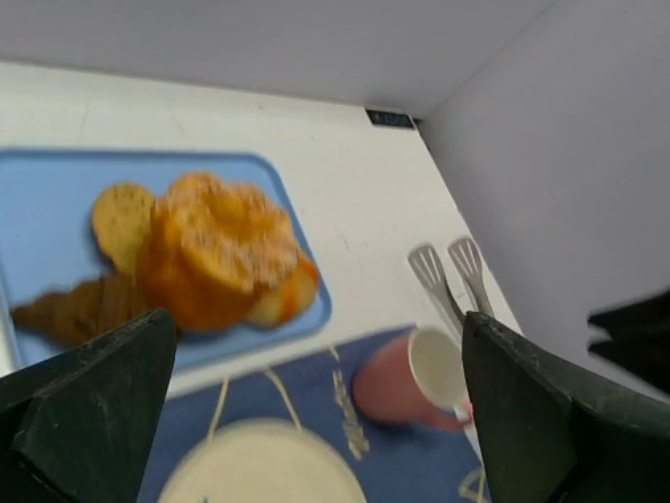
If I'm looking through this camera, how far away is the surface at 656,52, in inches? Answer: It's about 27.0 in away.
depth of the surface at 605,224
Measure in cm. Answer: 74.9 cm.
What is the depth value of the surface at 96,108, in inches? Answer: Estimated at 20.6 in.
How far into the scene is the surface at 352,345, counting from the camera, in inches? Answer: It's 22.5 in away.
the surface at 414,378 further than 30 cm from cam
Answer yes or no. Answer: Yes.
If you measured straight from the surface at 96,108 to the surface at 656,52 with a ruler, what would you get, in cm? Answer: My estimate is 69.4 cm.
